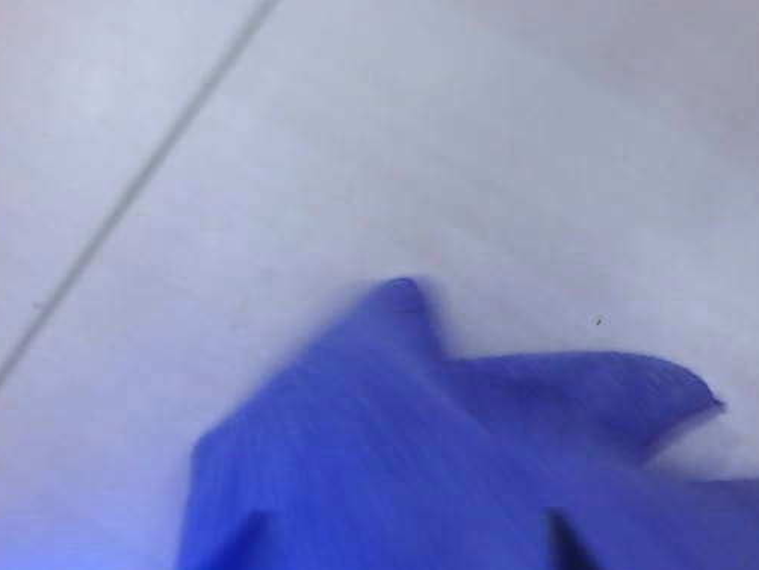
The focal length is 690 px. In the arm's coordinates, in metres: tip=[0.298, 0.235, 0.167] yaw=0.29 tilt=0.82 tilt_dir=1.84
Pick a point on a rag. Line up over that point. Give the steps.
Rag: pixel (481, 496)
Going straight down, the gripper lands at: (439, 474)
Gap right in the image ~ 0.013 m
Gap up in the image ~ -0.006 m
Image right, in the arm's axes = (cos(yaw), sin(yaw)) = (cos(0.29), sin(0.29)) = (0.958, 0.286)
Image up, in the arm's axes = (-sin(yaw), cos(yaw)) = (-0.286, 0.958)
Move = gap right * image right + gap up * image up = 0.013 * (0.958, 0.286) + (-0.006) * (-0.286, 0.958) = (0.014, -0.002) m
New position = tip + move = (0.298, 0.235) + (0.014, -0.002) = (0.312, 0.233) m
Length of the move = sqrt(0.014**2 + (-0.002)**2) = 0.014 m
Lined up before moving (within 0.02 m)? 0.014 < 0.02, so yes
